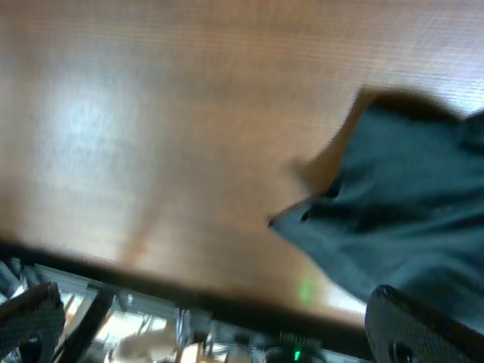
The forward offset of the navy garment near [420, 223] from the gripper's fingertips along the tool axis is 4.4 in.
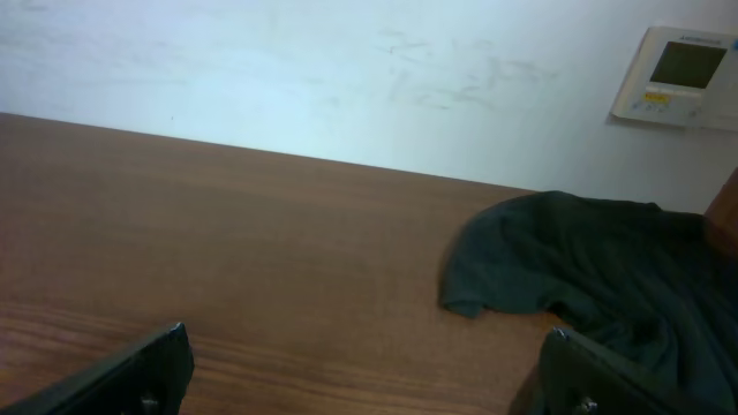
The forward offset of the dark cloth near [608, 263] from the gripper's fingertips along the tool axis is 10.9 in.
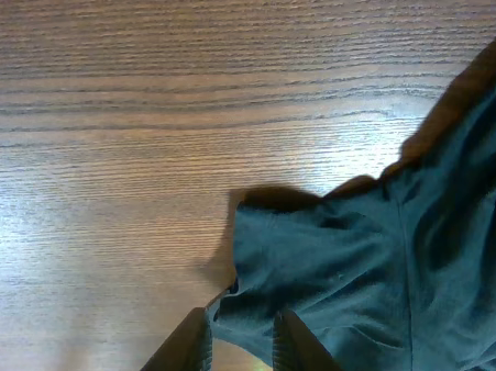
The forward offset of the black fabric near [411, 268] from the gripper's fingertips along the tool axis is 4.8 in.
